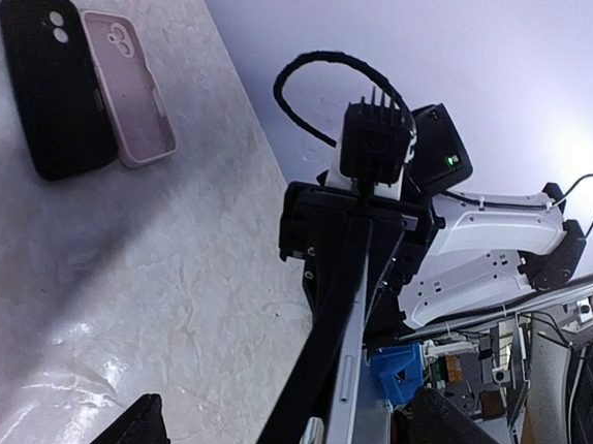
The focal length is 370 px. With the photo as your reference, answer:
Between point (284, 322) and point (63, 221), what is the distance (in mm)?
337

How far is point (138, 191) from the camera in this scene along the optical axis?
0.281m

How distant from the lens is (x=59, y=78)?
21.2cm

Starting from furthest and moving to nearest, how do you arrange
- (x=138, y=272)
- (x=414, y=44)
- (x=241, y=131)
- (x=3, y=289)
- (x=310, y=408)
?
(x=414, y=44), (x=241, y=131), (x=138, y=272), (x=3, y=289), (x=310, y=408)

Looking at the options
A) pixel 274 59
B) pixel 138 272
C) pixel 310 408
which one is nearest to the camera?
pixel 310 408

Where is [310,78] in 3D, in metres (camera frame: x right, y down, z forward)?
(0.026, -0.256, 0.621)

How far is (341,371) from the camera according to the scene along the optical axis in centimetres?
11.4

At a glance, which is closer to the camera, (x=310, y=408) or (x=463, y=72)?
(x=310, y=408)

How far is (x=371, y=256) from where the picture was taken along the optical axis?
205 mm

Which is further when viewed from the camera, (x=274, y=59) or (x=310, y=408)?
(x=274, y=59)

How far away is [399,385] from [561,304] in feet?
1.528

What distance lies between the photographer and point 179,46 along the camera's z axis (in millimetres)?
401

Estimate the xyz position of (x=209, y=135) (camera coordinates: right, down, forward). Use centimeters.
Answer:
(-10.4, -10.3, 42.0)

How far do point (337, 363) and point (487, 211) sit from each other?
0.346 m

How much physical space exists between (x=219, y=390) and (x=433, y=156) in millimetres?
282

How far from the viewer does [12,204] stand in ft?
0.551

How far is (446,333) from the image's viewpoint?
0.810m

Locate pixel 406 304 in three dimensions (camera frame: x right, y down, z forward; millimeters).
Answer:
(171, 127, 541)

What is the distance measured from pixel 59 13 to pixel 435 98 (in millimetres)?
577

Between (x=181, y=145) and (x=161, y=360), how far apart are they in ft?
0.705

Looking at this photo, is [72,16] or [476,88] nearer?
[72,16]

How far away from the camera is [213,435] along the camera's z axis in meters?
0.276

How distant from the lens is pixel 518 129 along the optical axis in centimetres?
58.2
